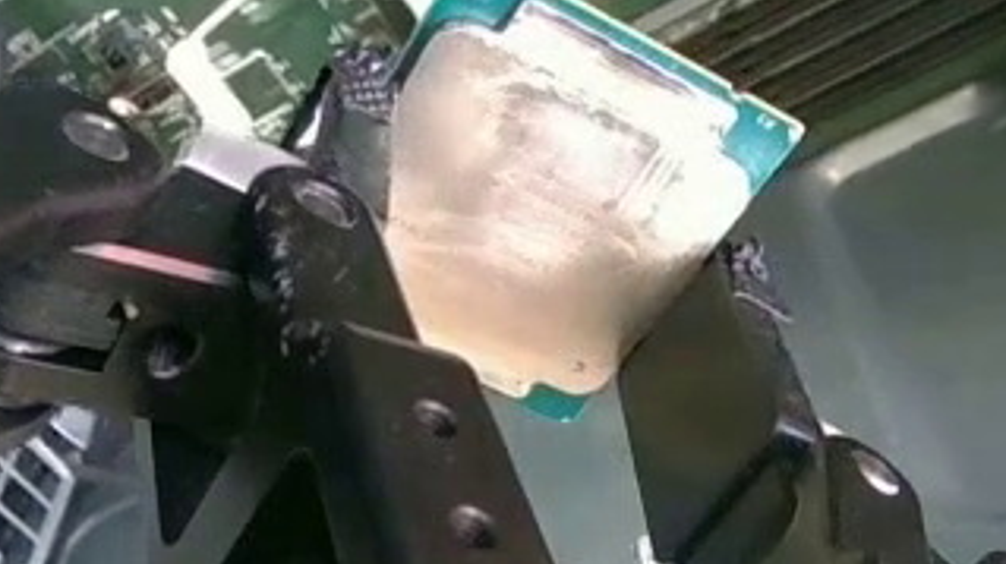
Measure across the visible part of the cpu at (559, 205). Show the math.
Actual size ≈ 4.1 cm
Endpoints: (391, 112), (688, 278)
Size in the image = √((688 − 391)² + (278 − 112)²) = 340 px
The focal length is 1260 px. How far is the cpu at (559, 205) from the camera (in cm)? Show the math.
Depth = focal length × actual size ÷ size in the image = 1260 × 4.1 ÷ 340 = 15.2 cm
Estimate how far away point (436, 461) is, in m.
0.082
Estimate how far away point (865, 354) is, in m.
0.267
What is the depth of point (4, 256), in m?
0.089
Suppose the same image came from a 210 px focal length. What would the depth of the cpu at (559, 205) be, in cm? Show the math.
Depth = focal length × actual size ÷ size in the image = 210 × 4.1 ÷ 340 = 2.5 cm
